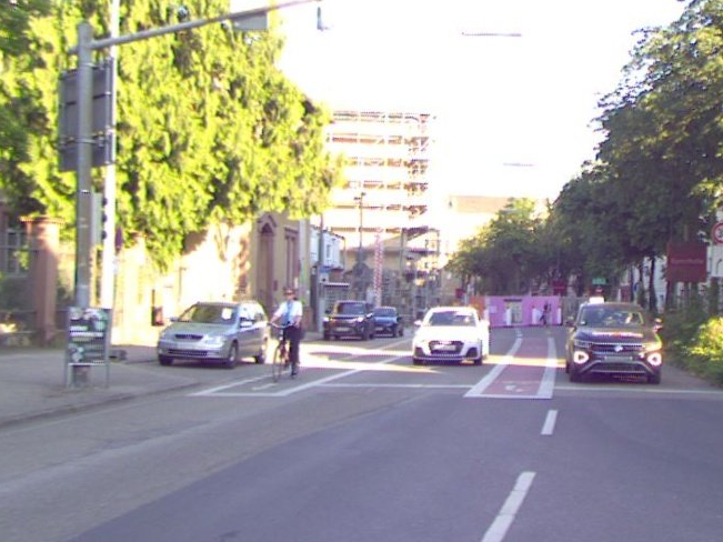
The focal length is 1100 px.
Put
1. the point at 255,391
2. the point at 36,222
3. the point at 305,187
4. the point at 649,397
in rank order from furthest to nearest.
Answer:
1. the point at 305,187
2. the point at 36,222
3. the point at 255,391
4. the point at 649,397

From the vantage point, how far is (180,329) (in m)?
24.4

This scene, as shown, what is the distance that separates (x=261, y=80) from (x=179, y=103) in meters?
3.82

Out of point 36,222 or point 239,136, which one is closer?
point 36,222

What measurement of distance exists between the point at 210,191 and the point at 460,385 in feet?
57.9

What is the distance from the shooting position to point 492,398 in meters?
17.0

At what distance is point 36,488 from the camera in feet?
29.9

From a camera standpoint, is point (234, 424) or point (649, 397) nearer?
point (234, 424)

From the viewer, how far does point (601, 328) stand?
20.9 metres

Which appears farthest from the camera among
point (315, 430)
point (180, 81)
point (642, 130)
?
point (180, 81)

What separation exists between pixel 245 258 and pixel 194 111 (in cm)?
1308

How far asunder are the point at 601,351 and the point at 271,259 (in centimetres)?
2856

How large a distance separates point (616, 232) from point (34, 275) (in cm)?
3788

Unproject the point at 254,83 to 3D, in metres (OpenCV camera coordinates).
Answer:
(-3.16, -5.46, 34.08)

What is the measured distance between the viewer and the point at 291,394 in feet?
59.4

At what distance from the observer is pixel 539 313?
249 ft

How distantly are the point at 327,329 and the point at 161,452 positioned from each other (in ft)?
108

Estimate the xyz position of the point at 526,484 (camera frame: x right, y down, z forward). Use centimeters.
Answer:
(135, 167, 882)

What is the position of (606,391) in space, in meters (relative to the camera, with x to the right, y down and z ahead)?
(4.15, 1.95, 18.20)

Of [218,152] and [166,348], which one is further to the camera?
[218,152]

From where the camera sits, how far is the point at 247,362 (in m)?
26.4

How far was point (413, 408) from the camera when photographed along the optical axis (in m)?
15.3

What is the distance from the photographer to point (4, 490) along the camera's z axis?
9.06m
